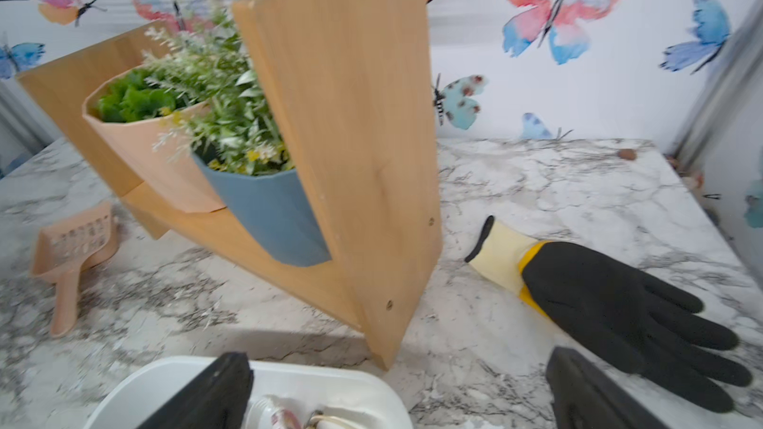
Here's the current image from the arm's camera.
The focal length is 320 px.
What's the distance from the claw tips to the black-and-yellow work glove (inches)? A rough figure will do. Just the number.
12

